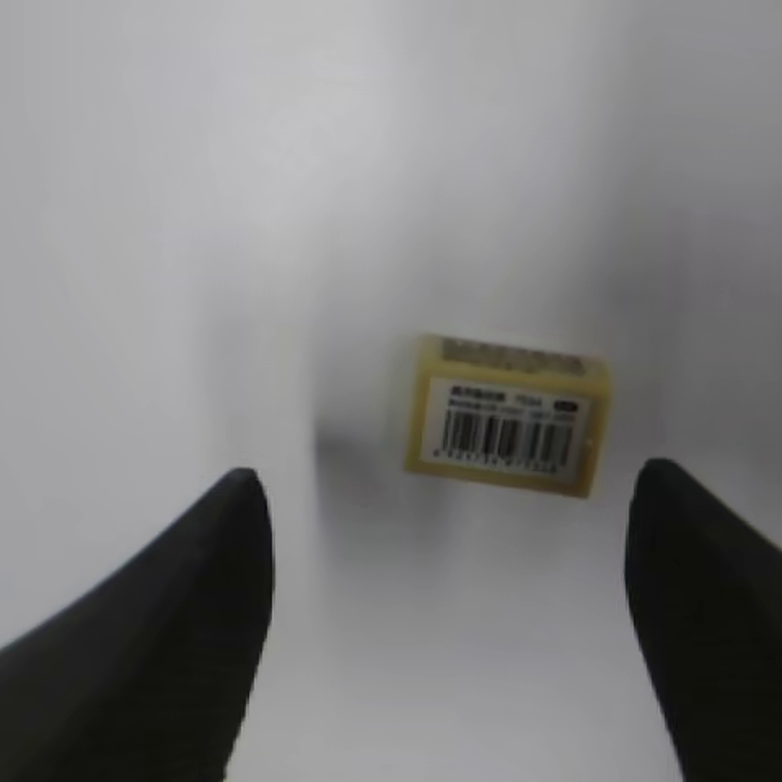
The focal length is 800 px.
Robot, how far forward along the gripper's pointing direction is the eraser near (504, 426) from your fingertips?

~1.1 centimetres

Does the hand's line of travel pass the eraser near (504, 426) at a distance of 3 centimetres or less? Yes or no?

Yes

